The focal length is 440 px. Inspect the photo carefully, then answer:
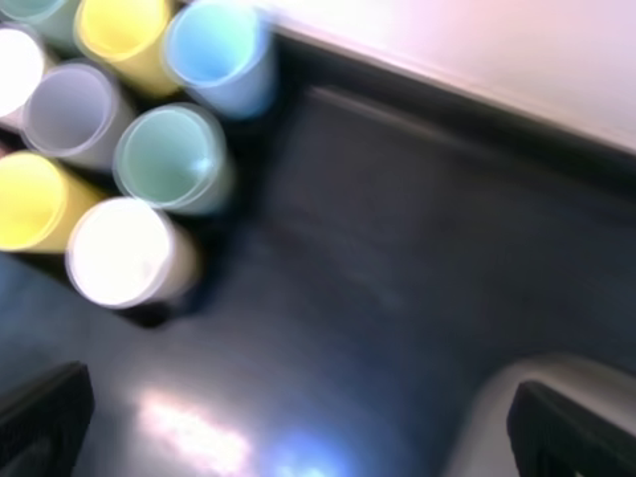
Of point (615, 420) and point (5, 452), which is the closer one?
point (5, 452)

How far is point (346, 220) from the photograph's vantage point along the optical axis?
1.236 feet

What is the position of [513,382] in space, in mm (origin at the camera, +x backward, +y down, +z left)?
(-345, 113, -153)

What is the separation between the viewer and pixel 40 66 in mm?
339

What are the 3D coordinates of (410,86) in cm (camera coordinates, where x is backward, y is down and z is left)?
(-34.8, -12.0, -7.3)

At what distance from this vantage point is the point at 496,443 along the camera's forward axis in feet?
1.112

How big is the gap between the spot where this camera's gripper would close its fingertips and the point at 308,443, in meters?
0.284

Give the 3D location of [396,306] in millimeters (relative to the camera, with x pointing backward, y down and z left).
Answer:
(-362, 57, -65)

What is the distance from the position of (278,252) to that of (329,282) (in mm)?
51

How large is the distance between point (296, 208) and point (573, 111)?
8.78 inches

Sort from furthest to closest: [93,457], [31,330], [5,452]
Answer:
[31,330] → [93,457] → [5,452]

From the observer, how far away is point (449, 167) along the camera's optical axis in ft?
1.238

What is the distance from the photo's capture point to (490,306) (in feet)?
1.168

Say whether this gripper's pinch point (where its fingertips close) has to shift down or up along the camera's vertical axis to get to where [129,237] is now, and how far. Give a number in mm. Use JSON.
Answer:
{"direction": "up", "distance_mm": 36}

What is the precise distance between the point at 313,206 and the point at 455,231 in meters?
0.122

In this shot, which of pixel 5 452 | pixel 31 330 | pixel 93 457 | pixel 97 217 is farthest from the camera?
pixel 31 330

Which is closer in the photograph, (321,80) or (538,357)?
(538,357)

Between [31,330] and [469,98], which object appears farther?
[31,330]

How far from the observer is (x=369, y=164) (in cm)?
38.3

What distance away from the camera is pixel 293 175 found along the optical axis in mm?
387

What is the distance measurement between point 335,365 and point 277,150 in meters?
0.194

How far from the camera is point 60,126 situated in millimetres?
340

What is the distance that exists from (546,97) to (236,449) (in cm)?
36.4

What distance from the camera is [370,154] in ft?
1.262

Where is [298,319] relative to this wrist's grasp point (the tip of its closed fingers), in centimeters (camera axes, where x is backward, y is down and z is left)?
(-26.9, 3.3, 1.3)

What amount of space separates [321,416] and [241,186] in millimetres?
206

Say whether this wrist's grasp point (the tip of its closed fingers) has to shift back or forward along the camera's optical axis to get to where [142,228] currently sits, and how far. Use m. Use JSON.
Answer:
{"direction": "forward", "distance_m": 0.207}
